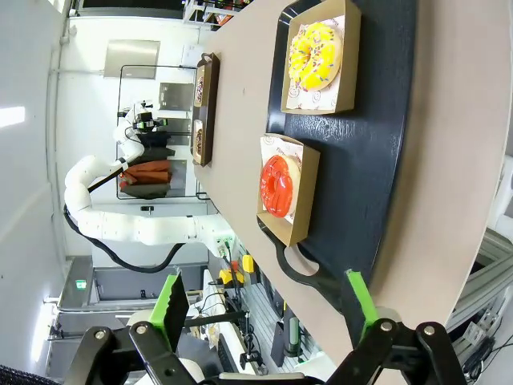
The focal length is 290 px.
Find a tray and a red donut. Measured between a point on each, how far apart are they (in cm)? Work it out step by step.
Tray: at (358, 142), depth ~ 31.2 cm
Red donut: at (280, 172), depth ~ 42.2 cm
Gap in the image plane ~ 8.4 cm
Depth gap = 42.2 - 31.2 = 11.0 cm
Straight-line distance = sqrt(gap in the image plane**2 + depth gap**2) = sqrt(8.4**2 + 11.0**2) = 13.8 cm
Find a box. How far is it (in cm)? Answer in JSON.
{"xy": [346, 94], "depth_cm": 30.3}
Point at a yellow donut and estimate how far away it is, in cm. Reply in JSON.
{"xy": [316, 47], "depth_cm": 32.5}
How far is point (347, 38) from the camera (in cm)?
28.1
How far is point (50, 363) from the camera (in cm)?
242.0
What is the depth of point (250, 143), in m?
0.634
